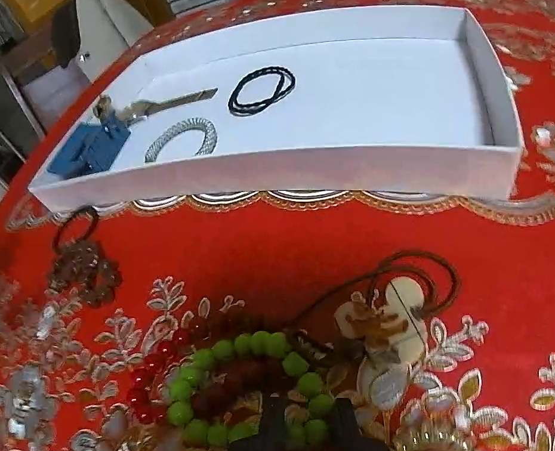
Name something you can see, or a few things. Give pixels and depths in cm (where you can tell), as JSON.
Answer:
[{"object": "green bead bracelet", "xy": [237, 365]}, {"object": "brown cord", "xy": [386, 323]}, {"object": "white tray", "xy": [296, 168], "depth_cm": 18.0}]

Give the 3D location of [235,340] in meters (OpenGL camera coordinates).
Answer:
(-0.018, -0.047, -0.145)

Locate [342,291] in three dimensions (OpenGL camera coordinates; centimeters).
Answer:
(2.7, -2.7, -15.1)

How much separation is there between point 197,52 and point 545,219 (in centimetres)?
35.1

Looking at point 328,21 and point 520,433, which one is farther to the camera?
point 328,21

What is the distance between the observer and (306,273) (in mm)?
162

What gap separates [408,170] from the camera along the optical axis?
162mm

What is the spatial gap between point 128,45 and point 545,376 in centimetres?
99.8

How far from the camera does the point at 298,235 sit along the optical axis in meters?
0.177

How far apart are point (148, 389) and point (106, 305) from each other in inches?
2.52

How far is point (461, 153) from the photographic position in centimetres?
14.2

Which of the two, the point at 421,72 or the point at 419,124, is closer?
the point at 419,124

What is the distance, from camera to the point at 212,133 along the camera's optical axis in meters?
0.247

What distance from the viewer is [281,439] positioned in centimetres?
8.7

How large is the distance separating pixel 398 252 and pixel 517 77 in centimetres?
19.6

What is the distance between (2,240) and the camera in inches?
11.98

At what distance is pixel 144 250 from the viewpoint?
20.6cm

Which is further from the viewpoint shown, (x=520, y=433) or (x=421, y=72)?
(x=421, y=72)
